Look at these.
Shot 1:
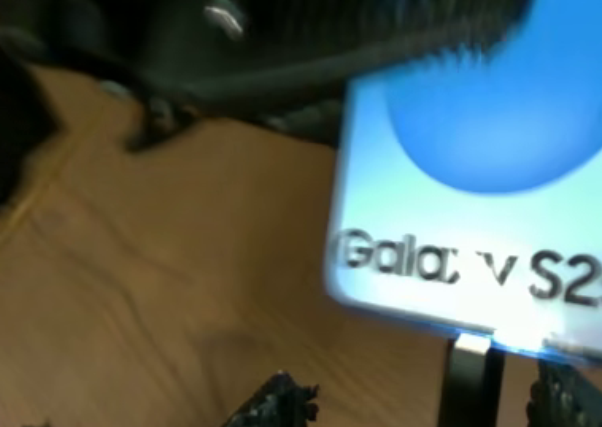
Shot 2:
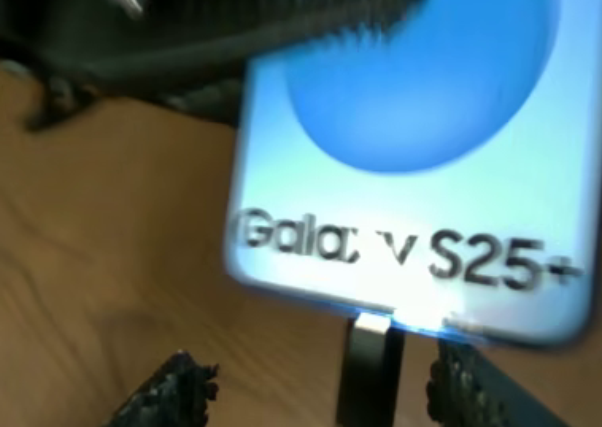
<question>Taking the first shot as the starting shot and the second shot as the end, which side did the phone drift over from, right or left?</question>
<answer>Right.</answer>
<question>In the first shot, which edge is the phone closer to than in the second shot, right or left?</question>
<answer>Right.</answer>
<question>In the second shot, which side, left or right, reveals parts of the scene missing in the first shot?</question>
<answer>Right.</answer>
